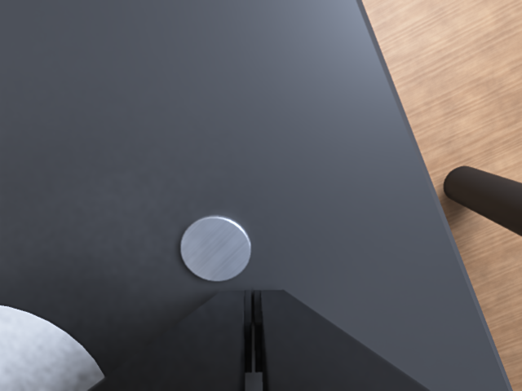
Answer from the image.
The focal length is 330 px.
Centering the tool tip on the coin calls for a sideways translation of 1.1 cm to the left.
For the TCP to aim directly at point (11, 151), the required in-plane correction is 6.6 cm to the left and 5.0 cm up.
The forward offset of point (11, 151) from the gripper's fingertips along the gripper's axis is 0.5 cm.
